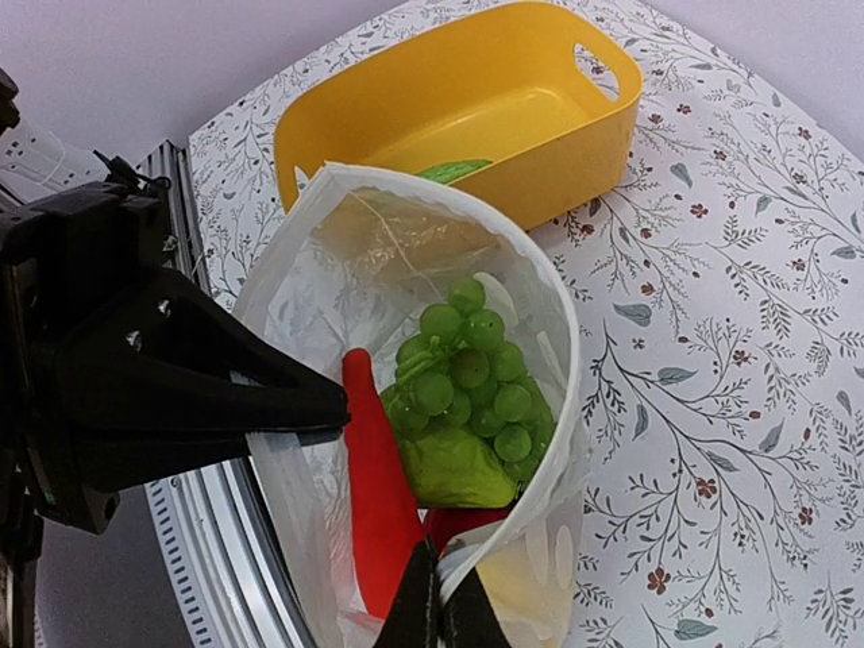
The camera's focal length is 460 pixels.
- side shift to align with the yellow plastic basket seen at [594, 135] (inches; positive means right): 5
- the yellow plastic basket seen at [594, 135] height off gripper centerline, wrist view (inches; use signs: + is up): 3
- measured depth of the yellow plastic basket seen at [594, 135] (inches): 12
